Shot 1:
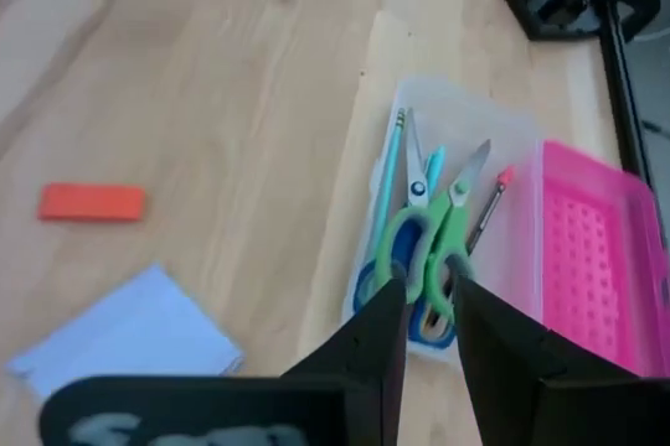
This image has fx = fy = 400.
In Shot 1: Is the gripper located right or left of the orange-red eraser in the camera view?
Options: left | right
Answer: right
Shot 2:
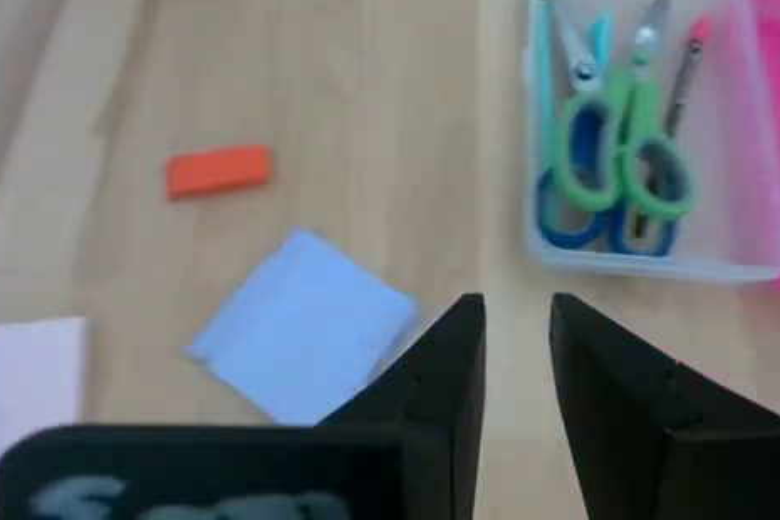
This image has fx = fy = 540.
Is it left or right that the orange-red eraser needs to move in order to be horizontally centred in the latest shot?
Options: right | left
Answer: right
